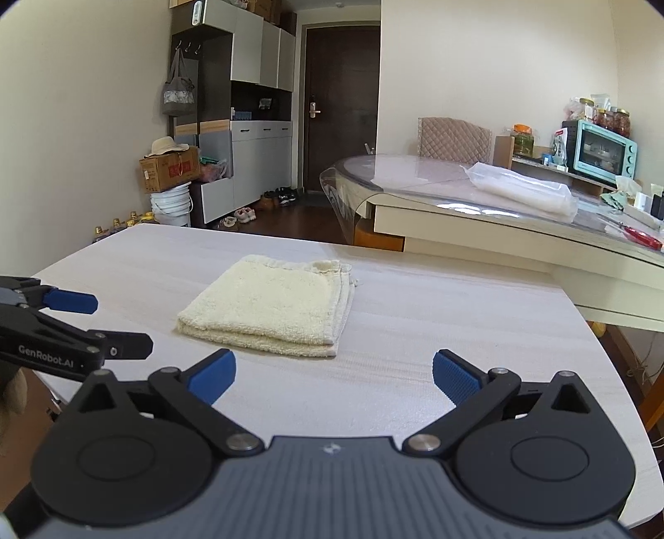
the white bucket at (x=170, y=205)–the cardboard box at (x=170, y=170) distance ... 0.24 m
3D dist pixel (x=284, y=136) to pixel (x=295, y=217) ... 1.06 m
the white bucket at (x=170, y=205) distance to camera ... 1.85 m
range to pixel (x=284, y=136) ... 3.11 m
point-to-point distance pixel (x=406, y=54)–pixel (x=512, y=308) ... 1.83 m
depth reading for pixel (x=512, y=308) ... 0.31 m
